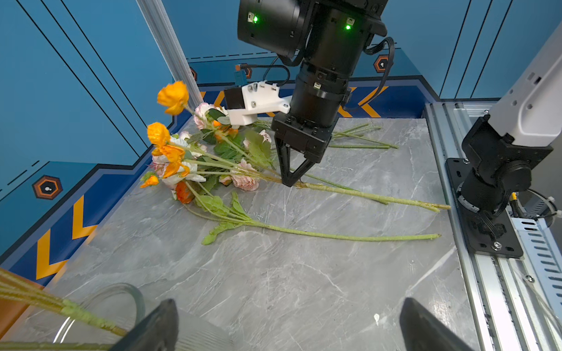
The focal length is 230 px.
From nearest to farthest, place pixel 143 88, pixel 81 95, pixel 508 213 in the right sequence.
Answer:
1. pixel 508 213
2. pixel 81 95
3. pixel 143 88

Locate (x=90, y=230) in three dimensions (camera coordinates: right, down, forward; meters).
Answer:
(-0.442, 0.121, 0.549)

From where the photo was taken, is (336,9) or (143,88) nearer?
(336,9)

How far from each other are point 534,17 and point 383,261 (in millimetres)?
556

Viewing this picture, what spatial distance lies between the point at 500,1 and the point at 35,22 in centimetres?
89.4

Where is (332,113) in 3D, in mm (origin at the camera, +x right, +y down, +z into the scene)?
(58, -65, 257)

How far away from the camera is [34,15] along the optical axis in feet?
1.450

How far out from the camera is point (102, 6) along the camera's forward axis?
54.7 centimetres

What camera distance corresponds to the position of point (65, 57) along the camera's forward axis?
48.8cm

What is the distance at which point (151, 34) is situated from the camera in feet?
2.202

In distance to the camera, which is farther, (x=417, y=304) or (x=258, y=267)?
(x=258, y=267)

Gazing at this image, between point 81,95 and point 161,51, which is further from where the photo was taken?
point 161,51

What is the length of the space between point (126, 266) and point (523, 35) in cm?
92.0

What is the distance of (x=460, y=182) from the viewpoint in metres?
0.424

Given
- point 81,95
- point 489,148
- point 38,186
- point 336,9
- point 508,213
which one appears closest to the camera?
point 336,9

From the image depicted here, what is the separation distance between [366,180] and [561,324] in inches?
12.53

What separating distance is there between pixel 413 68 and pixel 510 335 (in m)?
0.534

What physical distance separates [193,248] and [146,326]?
15.76 inches

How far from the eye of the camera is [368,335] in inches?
11.90

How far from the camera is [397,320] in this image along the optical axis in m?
0.307

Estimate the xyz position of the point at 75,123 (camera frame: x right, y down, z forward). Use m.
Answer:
(-0.439, -0.104, 0.511)

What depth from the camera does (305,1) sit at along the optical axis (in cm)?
20.3

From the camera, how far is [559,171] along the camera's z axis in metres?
0.409
